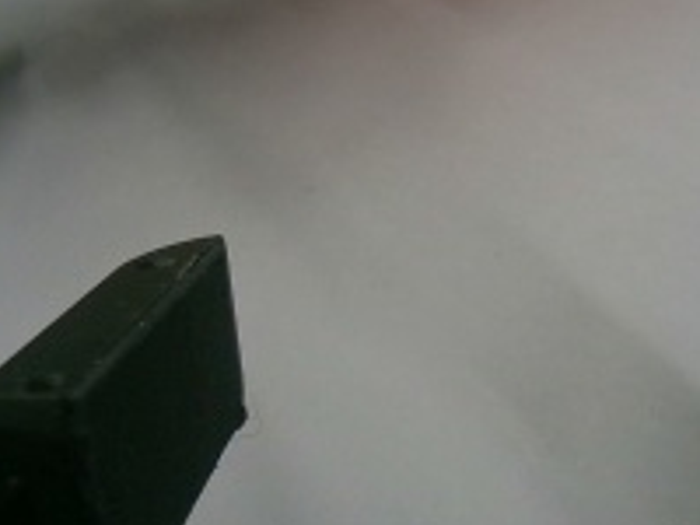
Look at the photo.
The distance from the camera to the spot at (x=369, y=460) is 0.156 metres.
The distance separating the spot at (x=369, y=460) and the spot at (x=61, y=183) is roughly 0.149 metres.
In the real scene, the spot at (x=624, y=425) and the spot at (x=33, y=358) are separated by 0.103 metres, point to point.
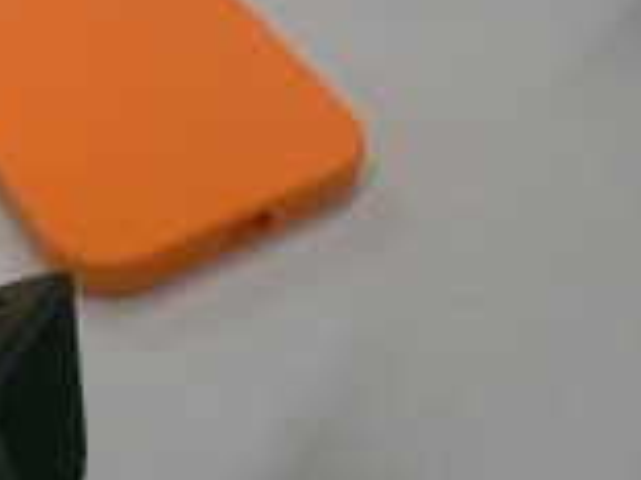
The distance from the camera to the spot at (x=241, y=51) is 0.211 metres.
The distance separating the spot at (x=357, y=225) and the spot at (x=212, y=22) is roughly 0.062 metres.
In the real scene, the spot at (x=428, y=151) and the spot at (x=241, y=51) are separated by 0.049 metres, point to point.
